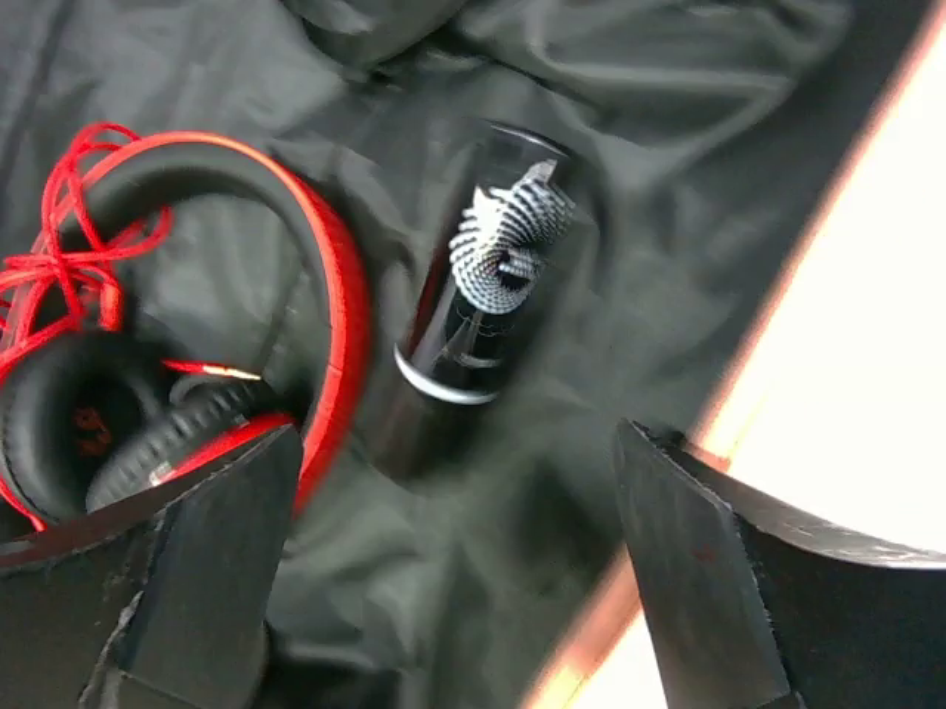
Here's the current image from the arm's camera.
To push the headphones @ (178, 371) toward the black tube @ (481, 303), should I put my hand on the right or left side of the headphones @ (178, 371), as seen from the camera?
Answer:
left
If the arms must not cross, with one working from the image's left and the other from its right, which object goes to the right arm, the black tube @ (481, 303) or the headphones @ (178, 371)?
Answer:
the black tube
